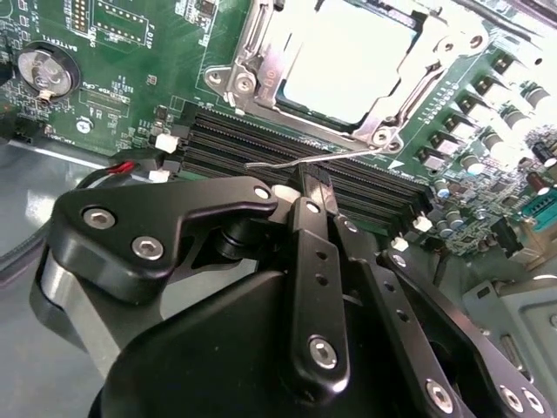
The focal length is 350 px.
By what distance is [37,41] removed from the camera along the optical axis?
0.138 metres

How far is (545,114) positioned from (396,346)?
0.157 m

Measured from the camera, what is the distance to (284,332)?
0.069 meters

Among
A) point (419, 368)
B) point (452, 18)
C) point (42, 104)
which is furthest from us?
point (42, 104)

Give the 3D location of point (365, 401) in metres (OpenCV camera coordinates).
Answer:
(0.017, 0.038, 0.066)

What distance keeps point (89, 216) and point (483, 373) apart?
3.86 inches

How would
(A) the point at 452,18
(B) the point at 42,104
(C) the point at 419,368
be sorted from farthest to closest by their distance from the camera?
(B) the point at 42,104 > (A) the point at 452,18 > (C) the point at 419,368

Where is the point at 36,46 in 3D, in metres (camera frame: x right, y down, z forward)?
(-0.097, -0.064, 0.137)

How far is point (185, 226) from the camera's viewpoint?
8.8 cm

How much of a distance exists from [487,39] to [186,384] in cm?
16.1

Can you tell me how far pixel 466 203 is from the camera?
208 millimetres

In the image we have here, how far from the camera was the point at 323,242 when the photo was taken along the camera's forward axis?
10.0 centimetres

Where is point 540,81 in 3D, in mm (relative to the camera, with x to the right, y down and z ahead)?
(117, -56, 152)

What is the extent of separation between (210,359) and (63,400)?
0.081 m

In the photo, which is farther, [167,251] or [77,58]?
[77,58]

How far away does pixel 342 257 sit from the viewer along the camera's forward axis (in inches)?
4.26

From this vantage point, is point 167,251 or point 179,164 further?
point 179,164

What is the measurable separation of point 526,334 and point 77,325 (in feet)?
0.677

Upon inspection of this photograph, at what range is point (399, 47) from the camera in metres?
0.134

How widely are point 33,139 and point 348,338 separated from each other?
0.543ft

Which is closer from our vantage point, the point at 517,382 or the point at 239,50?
the point at 517,382

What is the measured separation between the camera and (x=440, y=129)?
170 millimetres

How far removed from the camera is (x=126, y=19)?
133 mm
